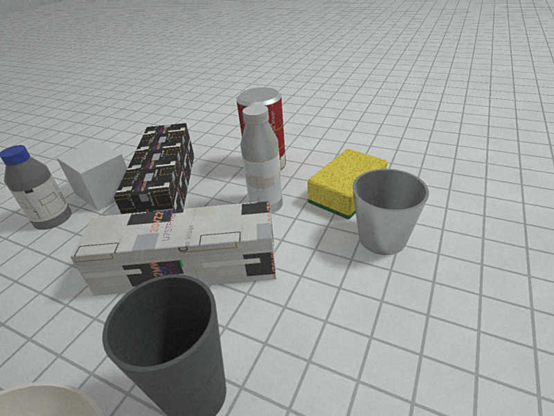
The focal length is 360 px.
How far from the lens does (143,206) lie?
1.490ft

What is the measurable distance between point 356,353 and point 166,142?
402mm

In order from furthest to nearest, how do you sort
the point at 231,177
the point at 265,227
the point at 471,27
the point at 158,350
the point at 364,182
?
the point at 471,27, the point at 231,177, the point at 364,182, the point at 265,227, the point at 158,350

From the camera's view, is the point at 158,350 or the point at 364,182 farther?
the point at 364,182

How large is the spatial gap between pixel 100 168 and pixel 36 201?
9.0 cm

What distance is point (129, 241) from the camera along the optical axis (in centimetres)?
37.4

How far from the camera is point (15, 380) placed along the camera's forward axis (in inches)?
13.01

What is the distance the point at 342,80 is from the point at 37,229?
0.72 metres

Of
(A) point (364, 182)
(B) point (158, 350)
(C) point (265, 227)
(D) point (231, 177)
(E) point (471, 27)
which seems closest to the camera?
(B) point (158, 350)

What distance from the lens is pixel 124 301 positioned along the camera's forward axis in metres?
0.25

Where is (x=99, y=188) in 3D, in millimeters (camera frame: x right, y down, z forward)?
(-257, -29, 516)

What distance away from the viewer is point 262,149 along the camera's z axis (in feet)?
1.42

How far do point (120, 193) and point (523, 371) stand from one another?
45.7 centimetres

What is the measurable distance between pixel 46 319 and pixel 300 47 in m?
1.04

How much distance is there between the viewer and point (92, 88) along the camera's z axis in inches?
38.48

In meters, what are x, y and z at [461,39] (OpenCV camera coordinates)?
(0.558, -0.508, 1.080)

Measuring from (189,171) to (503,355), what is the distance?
47.3 centimetres

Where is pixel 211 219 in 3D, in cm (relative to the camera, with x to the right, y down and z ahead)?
(-7.2, 1.3, 39.3)

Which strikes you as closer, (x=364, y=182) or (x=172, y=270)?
(x=172, y=270)

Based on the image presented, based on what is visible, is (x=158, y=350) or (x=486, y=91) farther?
(x=486, y=91)

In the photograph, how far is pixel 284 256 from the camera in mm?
430

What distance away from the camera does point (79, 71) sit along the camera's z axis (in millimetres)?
1114

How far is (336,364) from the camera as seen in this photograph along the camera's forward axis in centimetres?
32.0
